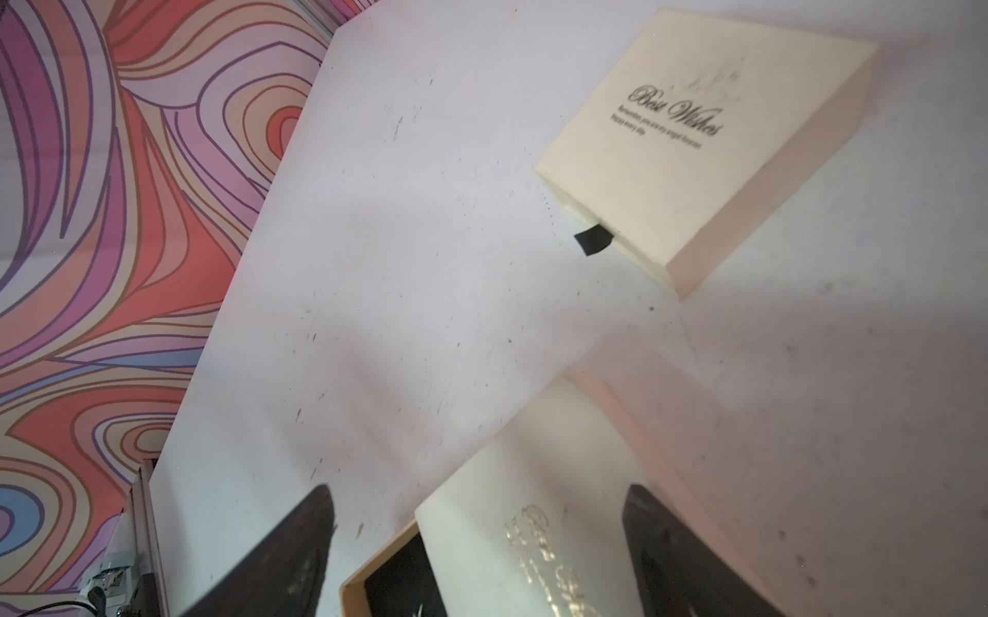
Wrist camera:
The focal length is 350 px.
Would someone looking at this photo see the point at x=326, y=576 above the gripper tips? No.
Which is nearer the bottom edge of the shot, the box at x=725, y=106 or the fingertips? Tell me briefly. The fingertips are nearer the bottom of the shot than the box at x=725, y=106.
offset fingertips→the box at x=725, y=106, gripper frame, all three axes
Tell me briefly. Estimate: 8.6 cm right, 9.3 cm up and 7.5 cm forward.
